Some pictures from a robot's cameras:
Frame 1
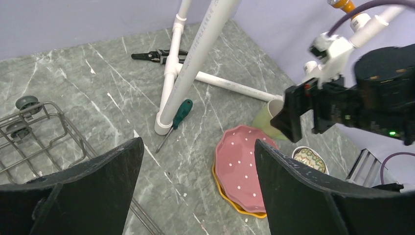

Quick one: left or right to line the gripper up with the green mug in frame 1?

right

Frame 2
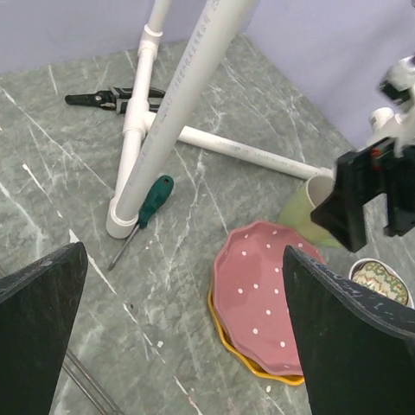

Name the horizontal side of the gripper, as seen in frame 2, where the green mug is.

right

